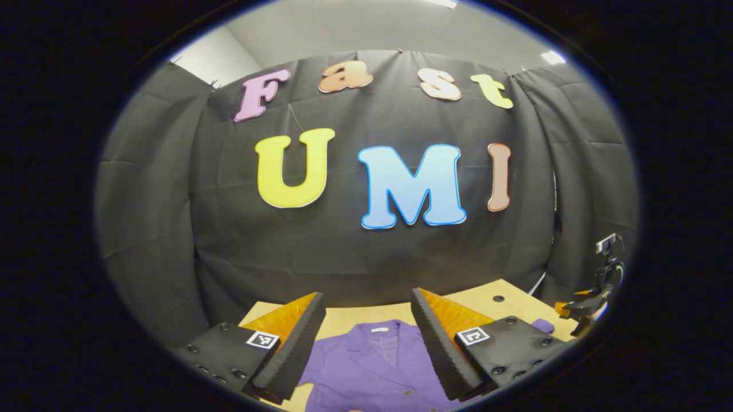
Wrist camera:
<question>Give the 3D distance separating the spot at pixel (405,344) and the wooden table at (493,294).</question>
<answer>~495 millimetres</answer>
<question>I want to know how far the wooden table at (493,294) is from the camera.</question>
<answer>~591 millimetres</answer>
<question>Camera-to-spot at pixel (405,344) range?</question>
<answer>~400 millimetres</answer>
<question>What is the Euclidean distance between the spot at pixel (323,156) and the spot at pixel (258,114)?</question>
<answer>~457 millimetres</answer>
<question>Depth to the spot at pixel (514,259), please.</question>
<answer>~667 millimetres</answer>
